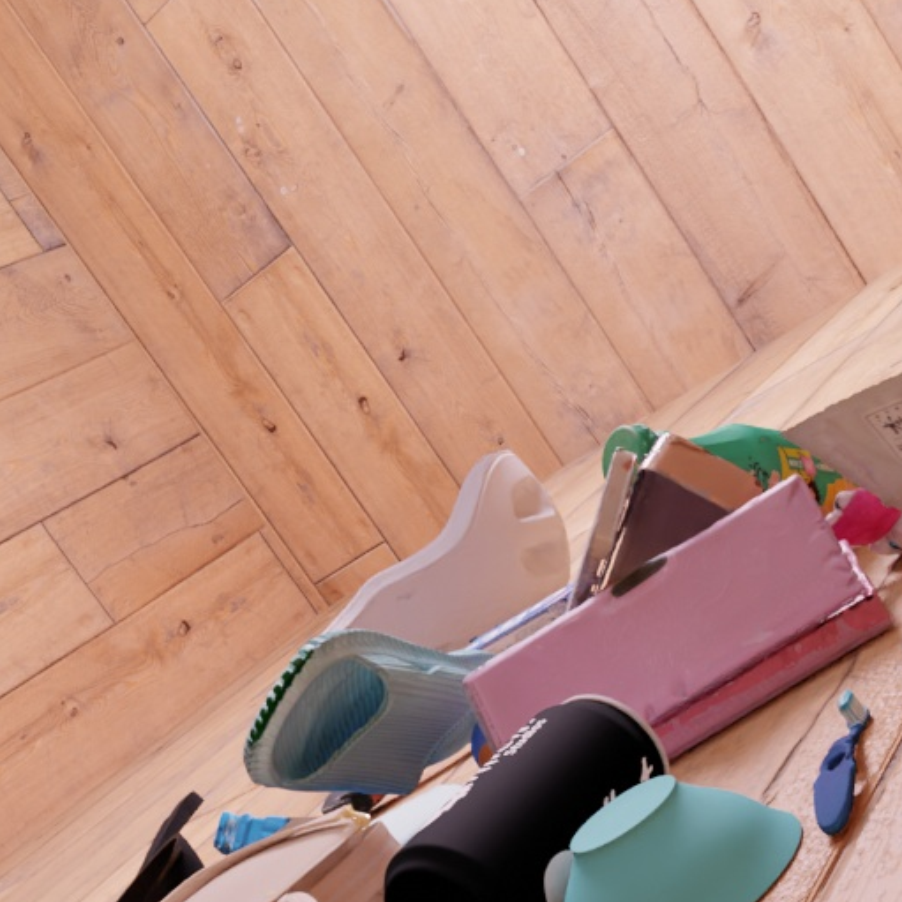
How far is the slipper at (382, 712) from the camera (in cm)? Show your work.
Edge pixels: (254, 718), (476, 718)
Physical span parallel to the image plane: about 13.6 cm
Apparent span = 476 - 254 = 222 px
Focal length: about 1620 px
Distance = focal length * physical span / apparent span = 1620 * 13.6 / 222 = 99.2 cm
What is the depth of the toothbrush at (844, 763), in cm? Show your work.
Edge pixels: (854, 692), (825, 834)
Physical span parallel to the image plane: about 6.3 cm
Apparent span = sqrt((854 - 825)^2 + (834 - 692)^2) = 145 px
Distance = focal length * physical span / apparent span = 1620 * 6.3 / 145 = 70.4 cm
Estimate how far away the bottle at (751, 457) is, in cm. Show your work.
Edge pixels: (604, 441), (852, 485)
Physical span parallel to the image plane: about 16.6 cm
Apparent span = sqrt((852 - 604)^2 + (485 - 441)^2) = 252 px
Distance = focal length * physical span / apparent span = 1620 * 16.6 / 252 = 106.7 cm
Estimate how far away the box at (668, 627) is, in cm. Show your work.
Edge pixels: (492, 746), (836, 537)
Physical span parallel to the image plane: about 22.6 cm
Apparent span = sqrt((836 - 492)^2 + (746 - 537)^2) = 403 px
Distance = focal length * physical span / apparent span = 1620 * 22.6 / 403 = 90.8 cm
